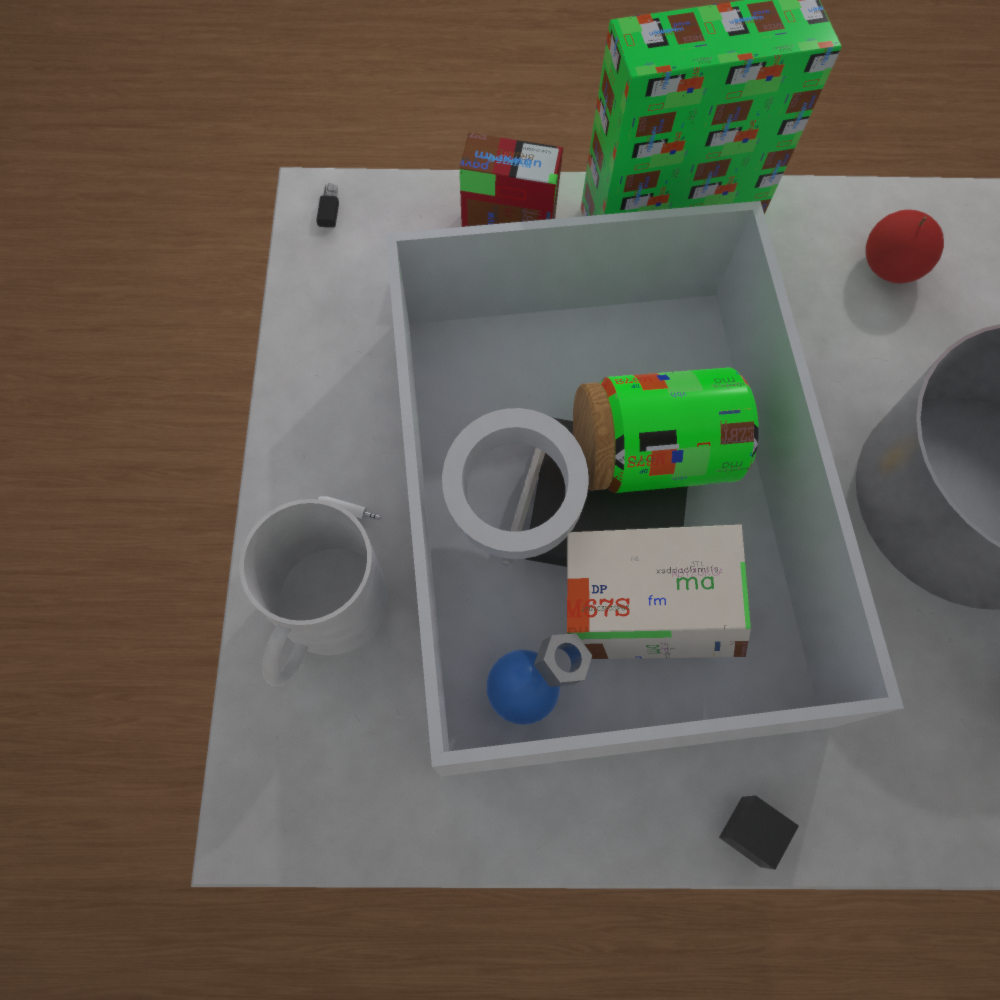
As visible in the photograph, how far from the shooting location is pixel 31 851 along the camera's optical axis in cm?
141.0

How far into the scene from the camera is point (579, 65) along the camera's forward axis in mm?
2056

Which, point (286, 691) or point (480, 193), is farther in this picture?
point (480, 193)

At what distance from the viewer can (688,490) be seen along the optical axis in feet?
2.330

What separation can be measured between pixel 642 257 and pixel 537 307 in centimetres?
10.5

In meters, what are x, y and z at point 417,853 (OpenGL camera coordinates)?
(-0.060, -0.256, -0.609)

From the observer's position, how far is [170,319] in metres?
1.782

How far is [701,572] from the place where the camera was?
0.574 metres

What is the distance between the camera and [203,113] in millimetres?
1983

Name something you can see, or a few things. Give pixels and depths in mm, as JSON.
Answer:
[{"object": "plug", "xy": [328, 207], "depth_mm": 798}, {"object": "jar", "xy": [666, 429], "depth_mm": 604}]

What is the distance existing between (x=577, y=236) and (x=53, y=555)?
4.361 feet

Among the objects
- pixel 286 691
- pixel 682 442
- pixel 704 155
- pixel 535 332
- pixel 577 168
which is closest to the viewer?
pixel 682 442

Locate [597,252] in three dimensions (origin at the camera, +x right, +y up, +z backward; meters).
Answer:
(0.081, 0.205, -0.698)

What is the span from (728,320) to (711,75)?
0.209 m

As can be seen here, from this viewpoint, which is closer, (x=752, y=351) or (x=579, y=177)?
(x=752, y=351)

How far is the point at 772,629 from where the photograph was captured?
0.669 meters

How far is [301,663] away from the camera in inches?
24.87

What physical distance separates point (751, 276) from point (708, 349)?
87mm
